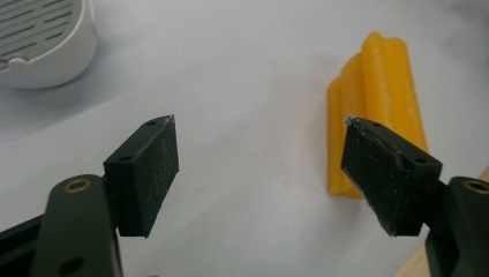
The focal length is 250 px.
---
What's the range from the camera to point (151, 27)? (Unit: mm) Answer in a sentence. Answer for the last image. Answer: The depth of point (151, 27) is 236 millimeters.
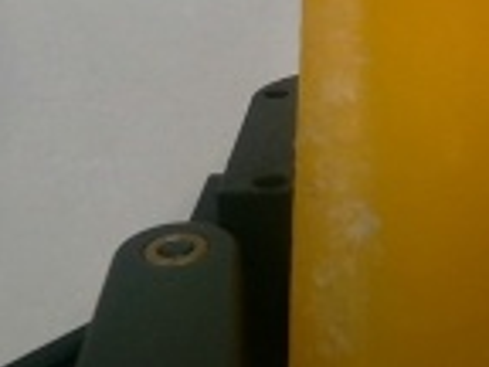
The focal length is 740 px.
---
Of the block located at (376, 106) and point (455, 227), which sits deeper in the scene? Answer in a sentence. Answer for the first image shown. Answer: Given the block located at (376, 106) and point (455, 227), the farther one from the lens is the block located at (376, 106).
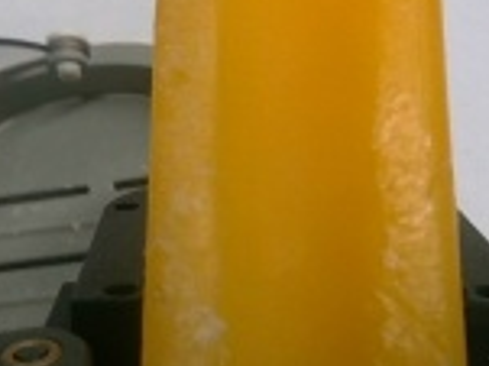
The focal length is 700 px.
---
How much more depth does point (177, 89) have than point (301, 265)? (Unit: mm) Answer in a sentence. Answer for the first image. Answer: The depth gap between point (301, 265) and the farther point (177, 89) is 43 millimeters.
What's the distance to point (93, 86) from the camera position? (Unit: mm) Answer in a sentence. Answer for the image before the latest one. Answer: Point (93, 86) lies at roughly 176 millimeters from the camera.
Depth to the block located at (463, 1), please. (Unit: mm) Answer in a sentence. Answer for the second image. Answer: The estimated depth of the block located at (463, 1) from the camera is 72 millimeters.
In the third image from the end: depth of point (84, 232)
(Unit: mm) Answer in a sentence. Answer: The distance between the camera and point (84, 232) comes out to 56 millimeters.
